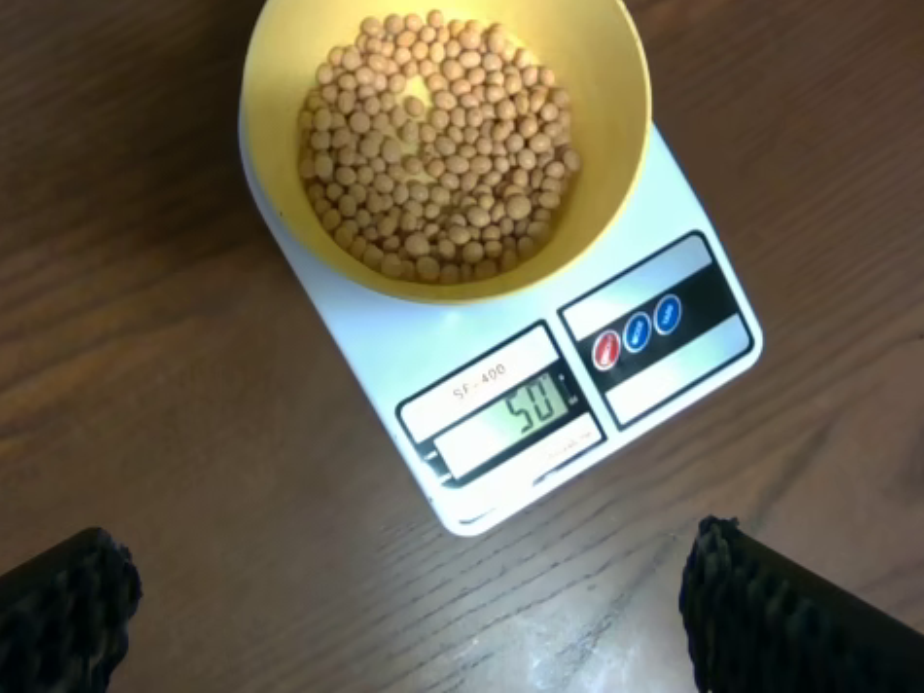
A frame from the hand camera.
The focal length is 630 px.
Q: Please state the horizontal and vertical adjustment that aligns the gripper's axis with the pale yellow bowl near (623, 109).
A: The alignment correction needed for the pale yellow bowl near (623, 109) in gripper coordinates is 66mm to the right and 51mm up.
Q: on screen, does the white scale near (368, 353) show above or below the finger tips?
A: The white scale near (368, 353) appears above the finger tips in the 2D image.
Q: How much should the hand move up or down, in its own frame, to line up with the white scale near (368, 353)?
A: For the arm to point straight at the white scale near (368, 353), its up/down shift in the tool frame is 35mm down.
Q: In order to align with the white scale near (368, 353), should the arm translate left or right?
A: To center on the white scale near (368, 353), the arm must translate left.
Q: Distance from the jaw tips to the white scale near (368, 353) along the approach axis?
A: The approach-axis offset between the TCP and the white scale near (368, 353) is 141mm.
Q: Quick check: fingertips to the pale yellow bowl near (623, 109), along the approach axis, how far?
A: The axial distance from the jaws to the pale yellow bowl near (623, 109) is 139mm.
